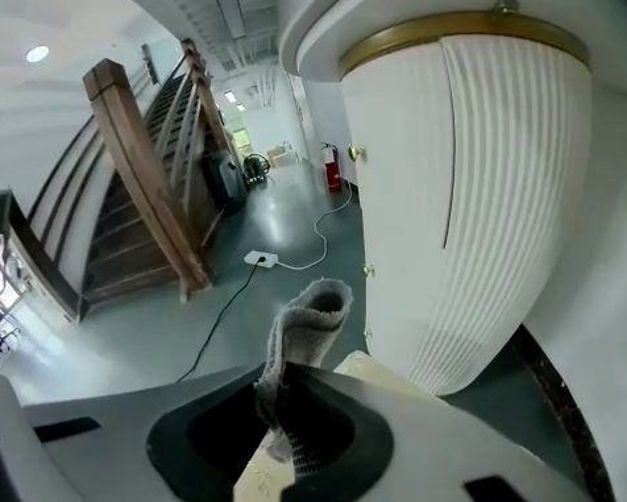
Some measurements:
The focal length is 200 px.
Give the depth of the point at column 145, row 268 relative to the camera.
I'd say 1.096m.
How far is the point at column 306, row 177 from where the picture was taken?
2.730m, roughly.
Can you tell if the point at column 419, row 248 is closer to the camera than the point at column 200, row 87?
yes
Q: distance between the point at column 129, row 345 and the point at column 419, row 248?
My estimate is 1.273m.
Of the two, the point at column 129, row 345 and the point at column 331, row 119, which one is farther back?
It would be the point at column 331, row 119.
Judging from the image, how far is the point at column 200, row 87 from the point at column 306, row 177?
~1.905m
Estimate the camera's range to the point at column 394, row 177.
Close to 0.251m.
